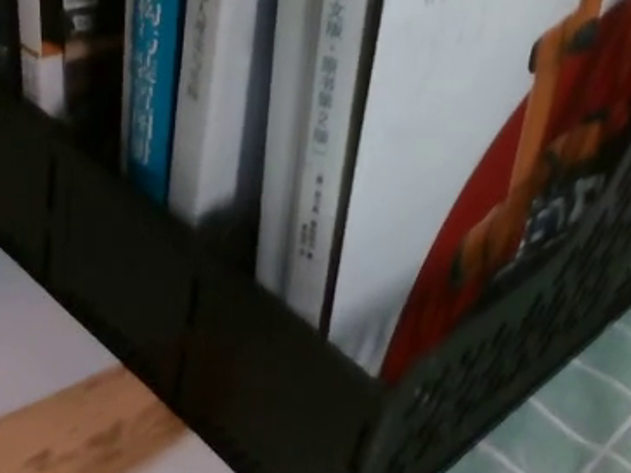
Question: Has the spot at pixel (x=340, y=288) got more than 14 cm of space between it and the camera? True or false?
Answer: True

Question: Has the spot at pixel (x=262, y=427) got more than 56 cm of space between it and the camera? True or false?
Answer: False

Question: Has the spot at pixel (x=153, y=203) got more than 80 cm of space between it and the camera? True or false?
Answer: False

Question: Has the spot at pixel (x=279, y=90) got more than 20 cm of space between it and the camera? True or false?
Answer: True

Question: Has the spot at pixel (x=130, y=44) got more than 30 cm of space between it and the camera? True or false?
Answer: True

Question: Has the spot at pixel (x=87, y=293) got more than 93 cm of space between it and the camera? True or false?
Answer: False

